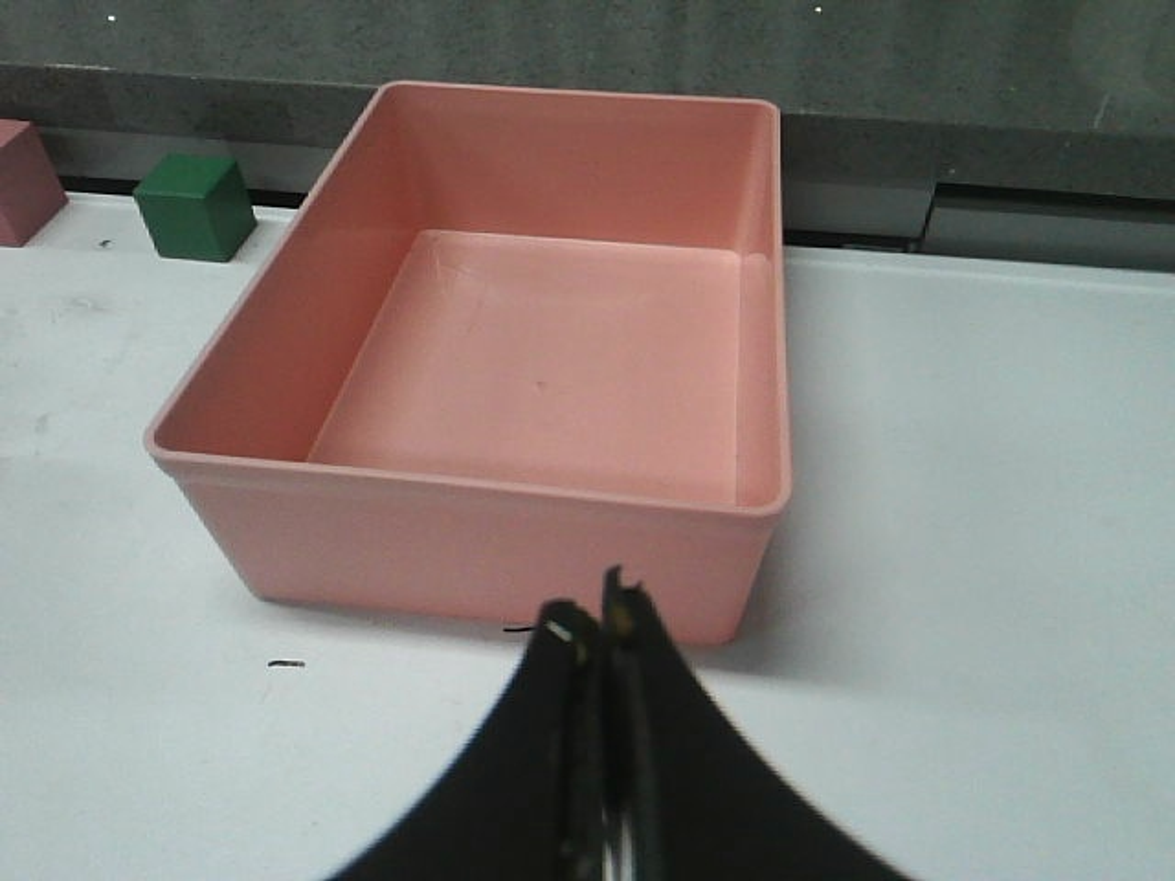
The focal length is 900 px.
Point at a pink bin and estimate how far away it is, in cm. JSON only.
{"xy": [491, 384], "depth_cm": 50.3}
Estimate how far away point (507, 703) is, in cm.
8.7
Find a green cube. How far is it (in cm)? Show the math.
Position in the image: (193, 197)
Opposite edges: (177, 155), (212, 260)
Size in pixels = √((212 - 177)² + (260 - 155)²) = 111 px
Physical size ≈ 7.0 cm
Depth = focal length · physical size / size in pixels = 900 · 7.0 / 111 = 56.8 cm
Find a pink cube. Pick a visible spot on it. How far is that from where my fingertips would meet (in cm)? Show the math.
Where the fingertips would meet: pixel (604, 667), depth ≈ 11.7 cm
Pink cube: pixel (30, 188), depth ≈ 61.1 cm
Ahead = object depth - fingertip depth = 61.1 - 11.7 = 49.4 cm
Right of the fingertips ≈ -37.2 cm
Down from the fingertips ≈ -18.7 cm
Total distance = √(ahead² + right² + down²) = √(49.4² + (-37.2)² + (-18.7)²) = 64.6 cm
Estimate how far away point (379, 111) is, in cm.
53.0
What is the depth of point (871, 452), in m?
0.47
